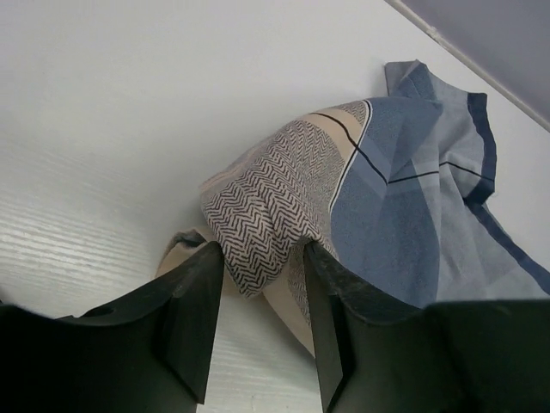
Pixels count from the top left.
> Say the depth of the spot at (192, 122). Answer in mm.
Approx. 285 mm
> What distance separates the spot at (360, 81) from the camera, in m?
Approx. 0.404 m
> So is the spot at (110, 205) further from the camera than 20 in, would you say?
No
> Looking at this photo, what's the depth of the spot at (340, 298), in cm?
Approx. 8.3 cm
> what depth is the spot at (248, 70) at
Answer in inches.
Approx. 12.9 in
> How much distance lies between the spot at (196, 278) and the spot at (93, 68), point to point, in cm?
Approx. 23.9 cm
